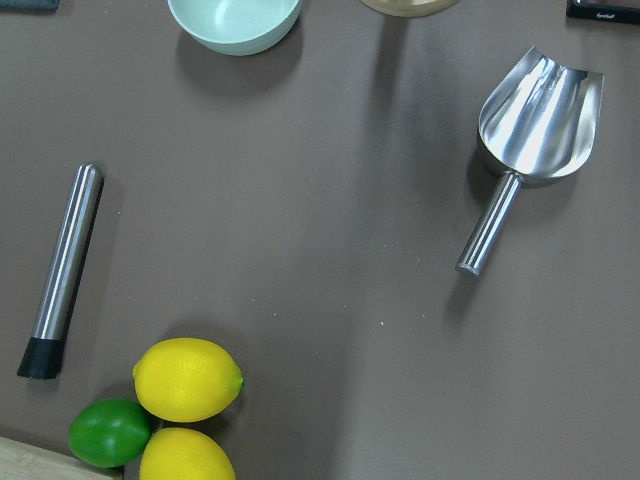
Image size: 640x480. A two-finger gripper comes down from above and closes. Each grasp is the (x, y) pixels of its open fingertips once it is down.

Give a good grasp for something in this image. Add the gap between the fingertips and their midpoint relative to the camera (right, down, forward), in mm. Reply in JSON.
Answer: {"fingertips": [[40, 285], [100, 247]], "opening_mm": 68, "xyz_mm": [-243, 27, 448]}

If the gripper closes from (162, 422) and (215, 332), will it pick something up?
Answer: Yes

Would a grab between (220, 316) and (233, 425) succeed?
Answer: No

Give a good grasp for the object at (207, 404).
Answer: [[182, 325], [199, 433]]

